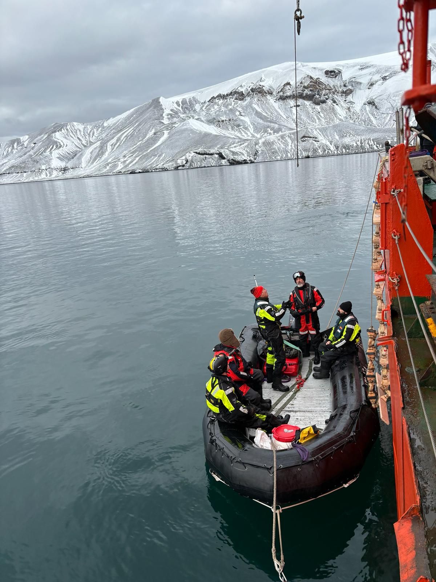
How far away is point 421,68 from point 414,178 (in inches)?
150

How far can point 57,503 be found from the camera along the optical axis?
6.38m

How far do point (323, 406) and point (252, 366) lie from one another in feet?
6.19

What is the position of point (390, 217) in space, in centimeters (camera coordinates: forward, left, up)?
(658, -284, 121)

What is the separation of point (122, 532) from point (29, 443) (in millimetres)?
3149

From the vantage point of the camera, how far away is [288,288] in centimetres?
1503

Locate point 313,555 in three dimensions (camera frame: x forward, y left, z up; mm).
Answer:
(5148, -1229, -3402)

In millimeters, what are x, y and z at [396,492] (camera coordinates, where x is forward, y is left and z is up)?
(4953, -2219, -2494)

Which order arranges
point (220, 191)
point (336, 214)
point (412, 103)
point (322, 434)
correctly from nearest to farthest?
point (412, 103)
point (322, 434)
point (336, 214)
point (220, 191)

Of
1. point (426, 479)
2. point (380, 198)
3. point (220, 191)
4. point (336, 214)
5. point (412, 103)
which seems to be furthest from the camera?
point (220, 191)

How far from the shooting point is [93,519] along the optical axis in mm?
6020

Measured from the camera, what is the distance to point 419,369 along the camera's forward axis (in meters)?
5.09

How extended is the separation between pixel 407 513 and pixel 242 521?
3141mm

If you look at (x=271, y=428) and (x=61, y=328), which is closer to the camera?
(x=271, y=428)

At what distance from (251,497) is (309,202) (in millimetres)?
33819

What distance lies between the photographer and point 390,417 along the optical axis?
747 centimetres

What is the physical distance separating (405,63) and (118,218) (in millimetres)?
35725

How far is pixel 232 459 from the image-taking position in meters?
5.64

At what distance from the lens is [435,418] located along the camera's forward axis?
4.21 meters

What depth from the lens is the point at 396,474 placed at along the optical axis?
16.2 feet

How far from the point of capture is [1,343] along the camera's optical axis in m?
12.4

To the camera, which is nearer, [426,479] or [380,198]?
[426,479]

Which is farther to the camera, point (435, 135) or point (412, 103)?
point (435, 135)
